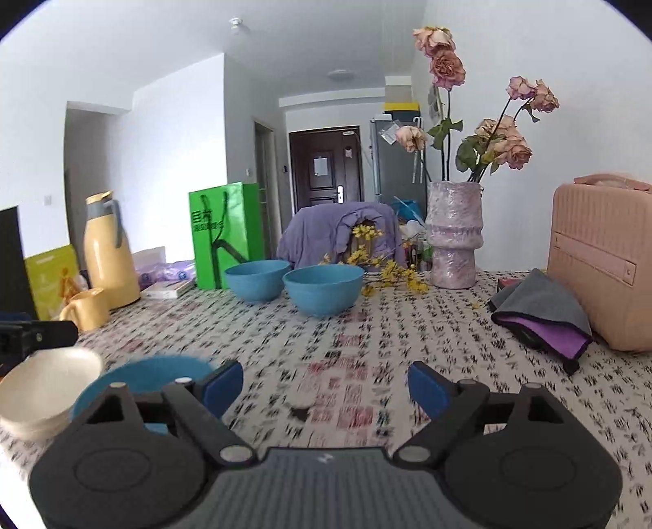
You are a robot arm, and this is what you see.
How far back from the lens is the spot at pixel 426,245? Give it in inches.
I'd say 78.2 inches.
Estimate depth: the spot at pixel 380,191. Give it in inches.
Close to 121.7 inches.
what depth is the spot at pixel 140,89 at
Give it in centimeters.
About 255.1 centimeters.
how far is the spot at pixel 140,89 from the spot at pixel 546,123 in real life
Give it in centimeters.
About 407.3 centimeters, straight-line.
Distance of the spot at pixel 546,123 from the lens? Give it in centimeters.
Approximately 59.6 centimeters.
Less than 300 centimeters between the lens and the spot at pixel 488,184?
Yes
